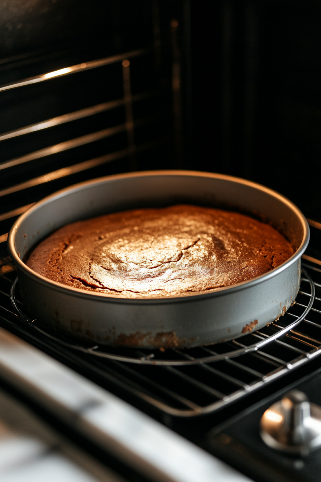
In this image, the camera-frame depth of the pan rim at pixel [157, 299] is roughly 61.5 cm.
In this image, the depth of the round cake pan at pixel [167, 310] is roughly 62.4 cm.
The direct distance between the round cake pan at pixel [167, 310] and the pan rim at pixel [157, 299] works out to 1.4 cm.
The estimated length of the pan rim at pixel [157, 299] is 23.9 cm.
